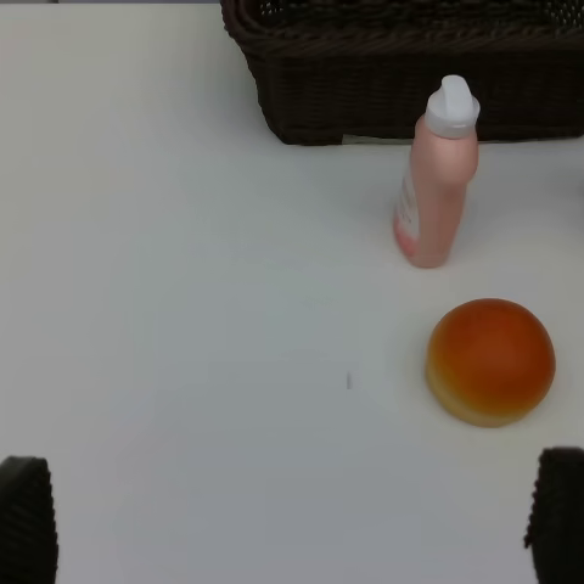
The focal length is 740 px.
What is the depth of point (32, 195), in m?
0.513
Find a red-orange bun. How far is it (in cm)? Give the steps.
Position in the image: (490, 360)
Opposite edges: (426, 363), (555, 363)
Size in pixels = 555 − 426 = 129 px
Physical size ≈ 6.6 cm
Depth = focal length × physical size ÷ size in pixels = 740 × 6.6 ÷ 129 = 37.9 cm
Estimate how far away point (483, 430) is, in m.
0.415
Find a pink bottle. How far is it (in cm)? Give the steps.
Position in the image: (436, 183)
Opposite edges: (408, 163), (472, 180)
Size in pixels = √((472 − 408)² + (180 − 163)²) = 66 px
Physical size ≈ 3.8 cm
Depth = focal length × physical size ÷ size in pixels = 740 × 3.8 ÷ 66 = 42.6 cm
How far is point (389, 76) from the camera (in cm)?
46.9
